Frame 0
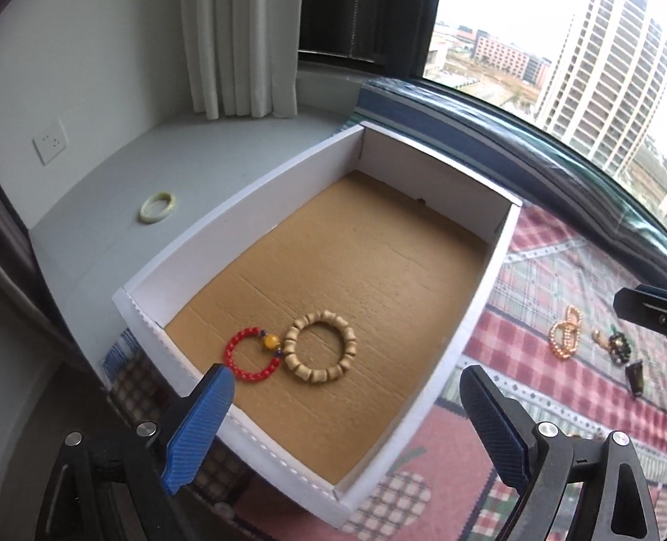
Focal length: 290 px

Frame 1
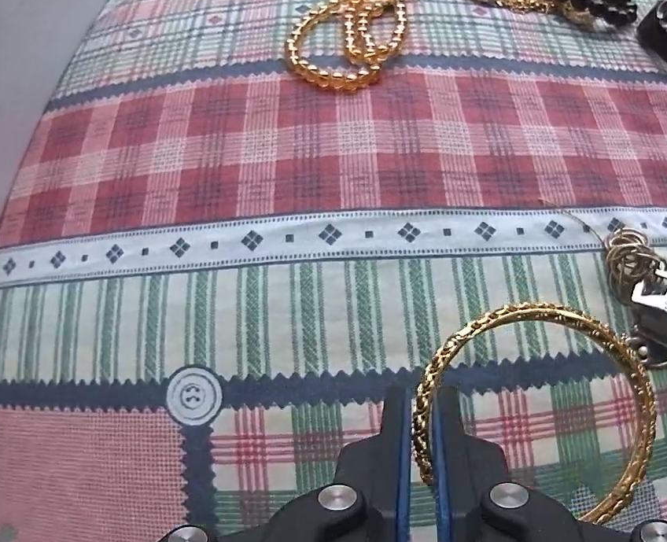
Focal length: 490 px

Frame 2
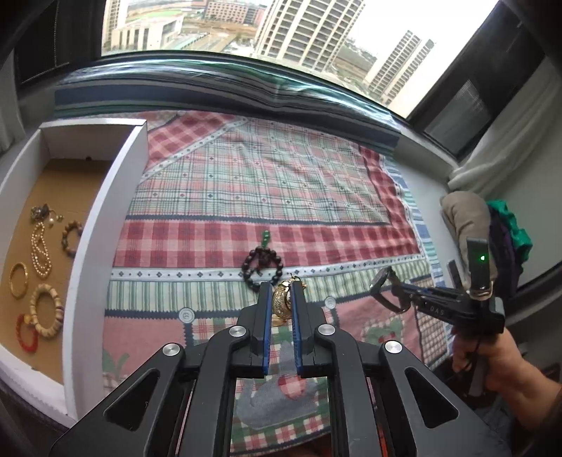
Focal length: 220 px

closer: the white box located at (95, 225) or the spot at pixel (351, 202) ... the white box located at (95, 225)
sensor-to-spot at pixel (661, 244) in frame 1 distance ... 19.0 cm
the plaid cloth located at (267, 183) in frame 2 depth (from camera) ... 44.8 cm
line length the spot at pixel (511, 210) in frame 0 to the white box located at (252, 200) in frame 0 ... 36.3 cm
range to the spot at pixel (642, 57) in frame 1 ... 23.7 cm
